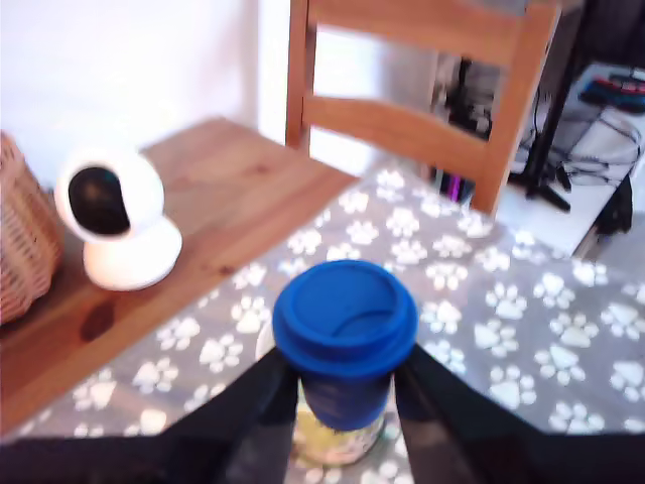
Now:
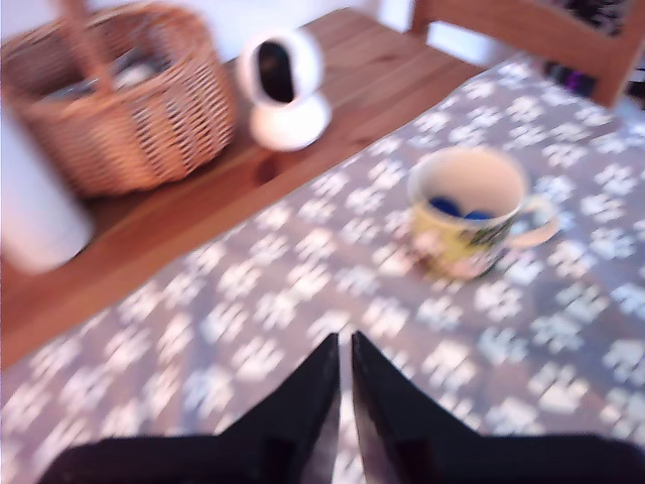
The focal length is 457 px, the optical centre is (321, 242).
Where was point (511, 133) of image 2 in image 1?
[392, 251]
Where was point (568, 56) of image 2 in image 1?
[445, 162]
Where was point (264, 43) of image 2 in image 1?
[82, 171]
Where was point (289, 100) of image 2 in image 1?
[123, 231]
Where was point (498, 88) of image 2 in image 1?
[375, 199]
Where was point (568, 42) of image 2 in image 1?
[442, 148]
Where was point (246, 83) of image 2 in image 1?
[67, 215]
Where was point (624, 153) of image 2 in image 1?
[511, 269]
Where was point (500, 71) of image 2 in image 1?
[378, 180]
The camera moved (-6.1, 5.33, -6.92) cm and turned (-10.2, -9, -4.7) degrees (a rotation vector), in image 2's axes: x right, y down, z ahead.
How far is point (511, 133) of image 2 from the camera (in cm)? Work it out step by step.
Match in image 1: (392, 251)
Lens distortion: small
Without the rotation = (392, 251) rotated by (10.2, 9, 4.7) degrees = (472, 177)
Parallax in y = 177 - 133 = 44 px
Pixels from centre = 177 - 242 = -65 px
Depth = (focal length * move down - pixels from centre * move ahead) / parallax = (457 * 5.33 - (-65) * (-6.92)) / 44 = (2435.81 - 449.8) / 44 = 1986.01 / 44 = 45.1 cm
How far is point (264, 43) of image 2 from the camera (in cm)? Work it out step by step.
Match in image 1: (82, 171)
Lens distortion: small
Without the rotation = (82, 171) rotated by (10.2, 9, 4.7) degrees = (168, 76)
Parallax in x = 168 - 264 = -96 px
Pixels from centre = 168 - 321 = -153 px
Depth = (focal length * move right - pixels from centre * move ahead) / parallax = (457 * (-6.1) - (-153) * (-6.92)) / (-96) = (-2787.7 - 1058.76) / (-96) = -3846.46 / (-96) = 40.1 cm
